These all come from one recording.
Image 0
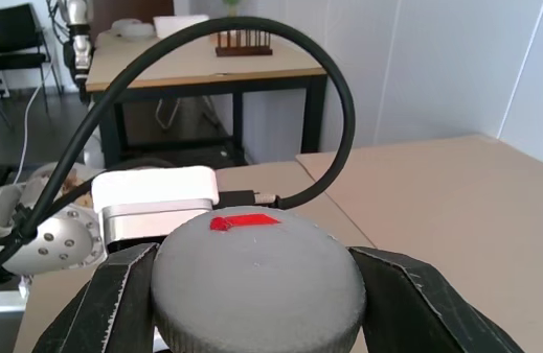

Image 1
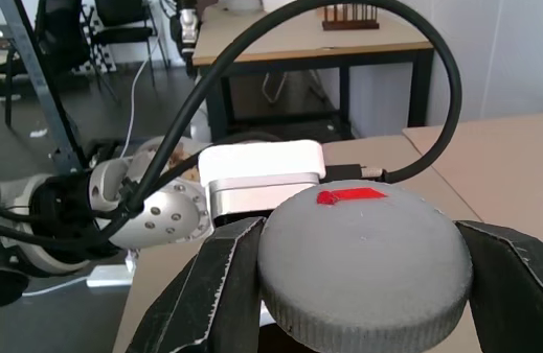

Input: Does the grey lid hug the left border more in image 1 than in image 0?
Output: no
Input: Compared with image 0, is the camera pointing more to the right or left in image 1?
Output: left
